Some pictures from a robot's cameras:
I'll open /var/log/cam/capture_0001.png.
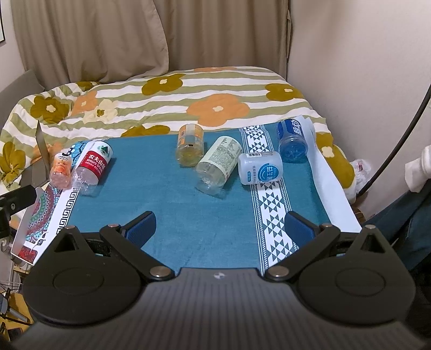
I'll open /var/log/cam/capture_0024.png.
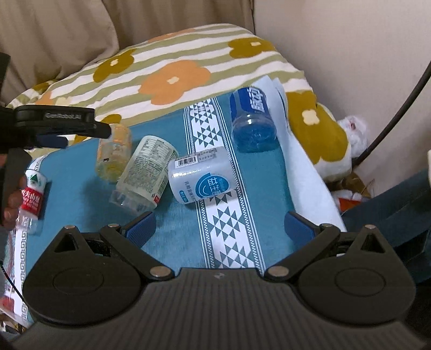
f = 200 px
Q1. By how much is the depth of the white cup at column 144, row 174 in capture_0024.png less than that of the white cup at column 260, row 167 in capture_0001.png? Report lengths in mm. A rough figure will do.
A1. 113 mm

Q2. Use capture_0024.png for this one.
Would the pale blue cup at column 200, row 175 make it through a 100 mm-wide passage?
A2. yep

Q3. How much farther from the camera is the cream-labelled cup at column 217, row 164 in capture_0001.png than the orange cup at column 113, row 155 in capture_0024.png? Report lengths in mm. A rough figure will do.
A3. 86 mm

